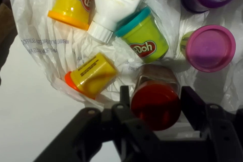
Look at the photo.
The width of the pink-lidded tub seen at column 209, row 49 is 0.053 meters.
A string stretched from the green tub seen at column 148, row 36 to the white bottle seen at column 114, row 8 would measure 0.051 meters.
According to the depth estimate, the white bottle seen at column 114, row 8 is 0.218 meters from the camera.
